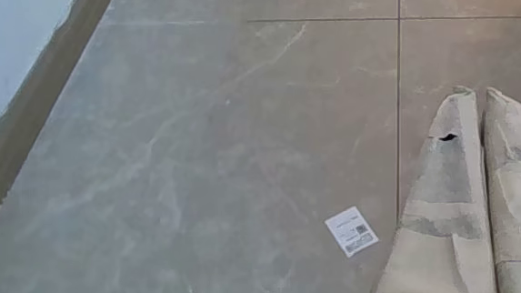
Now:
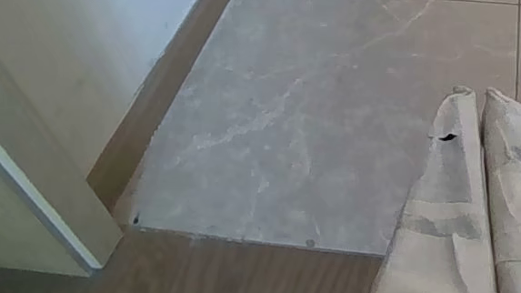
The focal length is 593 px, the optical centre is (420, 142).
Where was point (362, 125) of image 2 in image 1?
[236, 166]
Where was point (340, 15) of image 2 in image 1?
[211, 46]
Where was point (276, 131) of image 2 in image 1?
[143, 183]
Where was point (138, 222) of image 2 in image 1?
out of view
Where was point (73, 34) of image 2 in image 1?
out of view
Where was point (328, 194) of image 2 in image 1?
[201, 247]
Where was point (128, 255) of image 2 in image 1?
out of view
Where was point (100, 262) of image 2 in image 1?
out of view
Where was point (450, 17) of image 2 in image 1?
[328, 39]
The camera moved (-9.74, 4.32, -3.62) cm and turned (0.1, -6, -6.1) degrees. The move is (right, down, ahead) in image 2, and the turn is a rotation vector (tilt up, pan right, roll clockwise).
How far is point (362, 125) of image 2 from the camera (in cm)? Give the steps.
Match in image 1: (236, 166)
Lens distortion: small
Without the rotation = (236, 166) rotated by (-0.1, 6, 6.1) degrees = (301, 150)
Shift in x = 301 − 362 = -61 px
Pixels from centre = 301 − 420 = -119 px
Depth = (focal length × move right − pixels from centre × move ahead) / shift = (593 × (-9.74) − (-119) × (-3.62)) / (-61) = (-5775.82 − 430.78) / (-61) = -6206.6 / (-61) = 101.7 cm
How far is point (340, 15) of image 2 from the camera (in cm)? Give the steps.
Match in image 1: (211, 46)
Lens distortion: small
Without the rotation = (211, 46) rotated by (-0.1, 6, 6.1) degrees = (289, 32)
Shift in x = 289 − 340 = -51 px
Pixels from centre = 289 − 420 = -131 px
Depth = (focal length × move right − pixels from centre × move ahead) / shift = (593 × (-9.74) − (-131) × (-3.62)) / (-51) = (-5775.82 − 474.22) / (-51) = -6250.04 / (-51) = 122.5 cm
